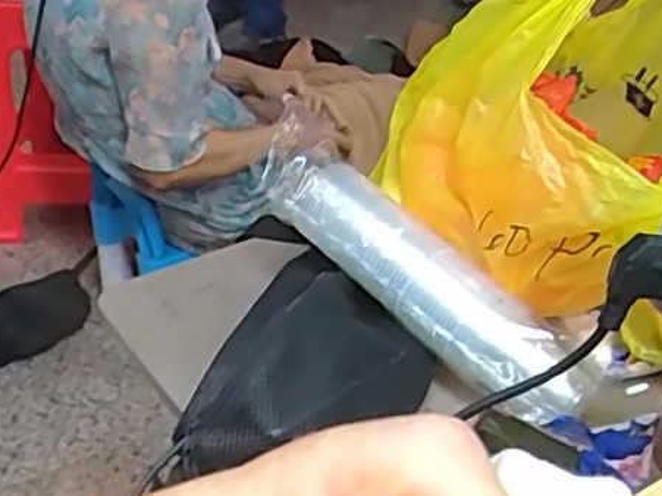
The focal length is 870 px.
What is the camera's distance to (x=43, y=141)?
5.829 ft

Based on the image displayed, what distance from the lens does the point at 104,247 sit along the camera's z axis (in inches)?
60.46

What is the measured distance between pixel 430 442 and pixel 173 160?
105.1cm

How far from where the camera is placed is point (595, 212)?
22.89 inches

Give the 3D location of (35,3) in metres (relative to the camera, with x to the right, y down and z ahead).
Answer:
(-0.393, -0.326, 1.185)

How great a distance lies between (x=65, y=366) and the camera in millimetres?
1513

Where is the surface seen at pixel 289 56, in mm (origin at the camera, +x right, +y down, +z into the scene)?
(-102, -475, 2176)

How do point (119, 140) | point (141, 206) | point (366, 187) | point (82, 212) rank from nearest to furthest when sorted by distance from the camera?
point (366, 187)
point (119, 140)
point (141, 206)
point (82, 212)

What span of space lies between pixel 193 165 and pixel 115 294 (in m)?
0.421

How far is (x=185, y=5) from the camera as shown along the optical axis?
109.3cm

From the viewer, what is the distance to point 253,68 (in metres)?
1.417

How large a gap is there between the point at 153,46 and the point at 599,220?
675 mm

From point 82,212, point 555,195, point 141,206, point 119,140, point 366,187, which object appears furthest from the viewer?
point 82,212

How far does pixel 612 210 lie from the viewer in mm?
578

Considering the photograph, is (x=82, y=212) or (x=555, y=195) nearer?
(x=555, y=195)

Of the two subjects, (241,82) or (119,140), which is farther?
(241,82)

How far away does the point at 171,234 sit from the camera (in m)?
1.340

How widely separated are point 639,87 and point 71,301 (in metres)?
1.165

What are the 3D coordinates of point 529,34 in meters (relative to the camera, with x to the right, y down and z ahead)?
(0.147, -0.158, 0.642)

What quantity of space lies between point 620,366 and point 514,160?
186 millimetres

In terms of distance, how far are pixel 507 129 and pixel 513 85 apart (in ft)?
0.131

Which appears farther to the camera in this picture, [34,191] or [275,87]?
[34,191]

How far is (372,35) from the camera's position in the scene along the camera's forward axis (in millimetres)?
2577
